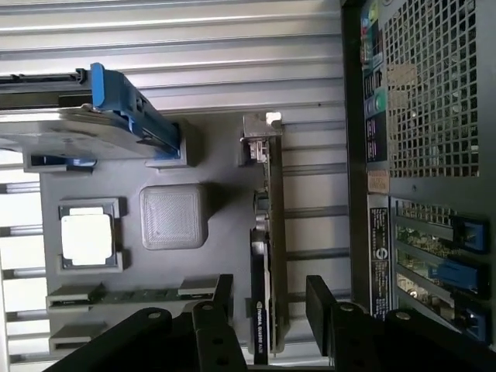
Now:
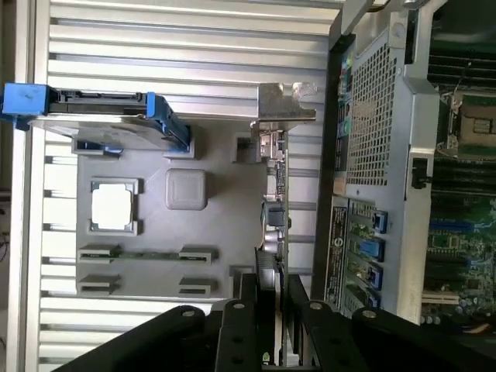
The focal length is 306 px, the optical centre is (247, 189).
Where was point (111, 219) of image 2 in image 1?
[89, 252]
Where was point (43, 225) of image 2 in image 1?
[4, 272]
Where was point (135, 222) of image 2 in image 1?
[119, 254]
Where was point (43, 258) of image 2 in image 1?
[7, 314]
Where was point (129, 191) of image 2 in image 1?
[107, 214]
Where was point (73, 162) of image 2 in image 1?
[35, 188]
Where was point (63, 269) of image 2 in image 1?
[34, 325]
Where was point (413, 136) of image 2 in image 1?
out of view
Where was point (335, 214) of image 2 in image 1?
[373, 218]
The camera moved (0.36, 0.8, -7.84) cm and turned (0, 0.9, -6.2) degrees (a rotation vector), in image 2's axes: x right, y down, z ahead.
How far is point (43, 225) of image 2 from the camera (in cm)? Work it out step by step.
In image 1: (4, 272)
Lens distortion: small
With the camera's turn undone = (4, 272) rotated by (0, -0.9, 6.2) degrees = (-12, 246)
Disparity in x = -12 − 43 = -55 px
Pixels from centre = -12 − 247 = -259 px
Depth = (focal length × move right − pixels from centre × move ahead) ÷ disparity = (306 × 0.36 − (-259) × (-7.84)) ÷ (-55) = (110.16 − 2030.56) ÷ (-55) = -1920.4 ÷ (-55) = 34.9 cm
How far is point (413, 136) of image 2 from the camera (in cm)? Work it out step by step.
In image 1: out of view, so can't triangulate
Estimated depth ≈ 19.0 cm
